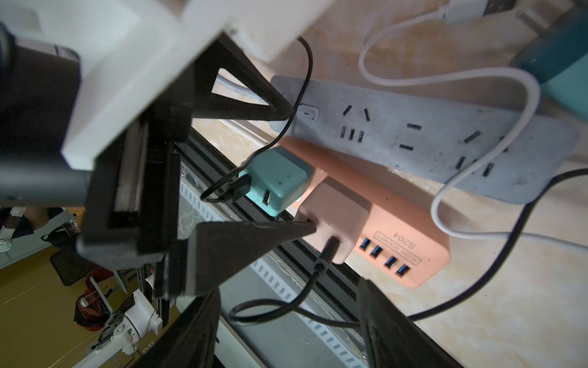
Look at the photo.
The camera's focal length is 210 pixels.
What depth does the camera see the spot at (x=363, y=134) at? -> 0.145 m from the camera.
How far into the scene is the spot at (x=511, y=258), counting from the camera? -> Roughly 0.146 m from the viewpoint.
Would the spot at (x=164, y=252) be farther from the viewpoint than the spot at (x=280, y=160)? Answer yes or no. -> no
